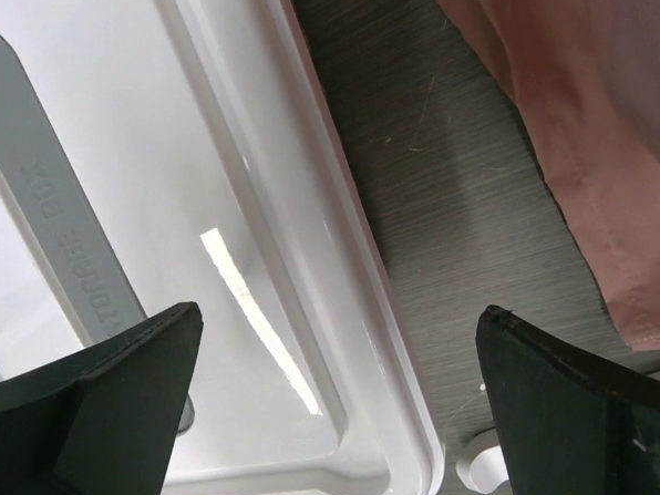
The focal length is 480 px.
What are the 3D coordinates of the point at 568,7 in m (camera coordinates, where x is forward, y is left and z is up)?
(0.236, -0.119, 0.120)

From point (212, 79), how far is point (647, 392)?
14.5cm

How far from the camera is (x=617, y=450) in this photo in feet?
0.235

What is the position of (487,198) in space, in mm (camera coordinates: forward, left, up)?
(287, -95, 29)

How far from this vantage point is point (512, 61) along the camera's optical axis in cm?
24.2

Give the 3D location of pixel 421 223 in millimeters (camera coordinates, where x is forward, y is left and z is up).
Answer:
(304, -58, 15)

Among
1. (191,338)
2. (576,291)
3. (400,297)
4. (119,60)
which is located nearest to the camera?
(191,338)

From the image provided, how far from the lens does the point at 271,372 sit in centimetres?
19.1

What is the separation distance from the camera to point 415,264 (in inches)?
12.37

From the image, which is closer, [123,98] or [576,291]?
[123,98]

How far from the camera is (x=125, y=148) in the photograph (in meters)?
0.178

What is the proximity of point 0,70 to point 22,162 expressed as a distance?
0.113 ft

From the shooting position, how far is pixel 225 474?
0.220 metres

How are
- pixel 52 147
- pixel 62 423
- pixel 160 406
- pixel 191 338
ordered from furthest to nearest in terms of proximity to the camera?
pixel 52 147
pixel 191 338
pixel 160 406
pixel 62 423

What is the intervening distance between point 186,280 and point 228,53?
0.284ft

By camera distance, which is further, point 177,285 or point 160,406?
point 177,285

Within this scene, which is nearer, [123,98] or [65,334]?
[123,98]

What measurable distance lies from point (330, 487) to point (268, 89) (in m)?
0.159

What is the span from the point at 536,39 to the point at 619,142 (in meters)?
0.069

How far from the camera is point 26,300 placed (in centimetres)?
22.0

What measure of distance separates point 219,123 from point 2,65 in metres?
0.093

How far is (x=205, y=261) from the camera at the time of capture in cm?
18.3

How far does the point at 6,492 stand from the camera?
66mm
